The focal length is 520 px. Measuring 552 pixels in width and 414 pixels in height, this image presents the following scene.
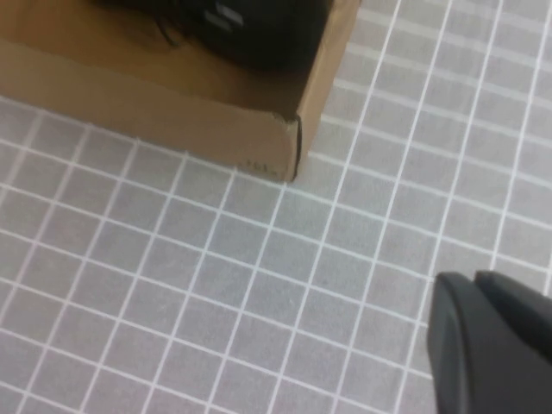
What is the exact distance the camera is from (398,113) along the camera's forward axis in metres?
0.492

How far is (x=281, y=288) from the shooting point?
0.448 meters

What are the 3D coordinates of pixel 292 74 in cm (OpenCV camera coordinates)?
(2.3, -13.3, 50.0)

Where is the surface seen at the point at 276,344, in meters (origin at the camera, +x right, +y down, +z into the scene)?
(0.006, 0.110, 0.434)

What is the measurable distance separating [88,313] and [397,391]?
0.264m

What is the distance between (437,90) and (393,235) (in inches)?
5.93

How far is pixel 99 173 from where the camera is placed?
1.576ft

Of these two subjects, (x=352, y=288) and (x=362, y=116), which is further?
(x=362, y=116)

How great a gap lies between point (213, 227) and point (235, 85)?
0.461 ft

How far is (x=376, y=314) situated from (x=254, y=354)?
0.356 ft

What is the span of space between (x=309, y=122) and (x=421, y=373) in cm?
22.2

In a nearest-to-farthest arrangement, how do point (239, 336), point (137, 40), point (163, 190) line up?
point (239, 336) < point (163, 190) < point (137, 40)

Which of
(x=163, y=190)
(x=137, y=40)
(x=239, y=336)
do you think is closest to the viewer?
(x=239, y=336)

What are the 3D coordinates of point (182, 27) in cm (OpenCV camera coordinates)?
(-8.4, -18.2, 51.1)

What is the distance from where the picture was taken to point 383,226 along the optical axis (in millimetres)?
462

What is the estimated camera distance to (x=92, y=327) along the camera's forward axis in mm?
441

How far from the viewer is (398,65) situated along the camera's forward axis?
1.660 ft

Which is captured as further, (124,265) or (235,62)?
(235,62)

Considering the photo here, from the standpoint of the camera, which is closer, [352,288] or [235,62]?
[352,288]

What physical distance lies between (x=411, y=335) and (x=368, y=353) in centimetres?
3.9

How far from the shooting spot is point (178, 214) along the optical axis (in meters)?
0.468

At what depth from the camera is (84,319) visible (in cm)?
44.3

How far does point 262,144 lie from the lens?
39.7cm
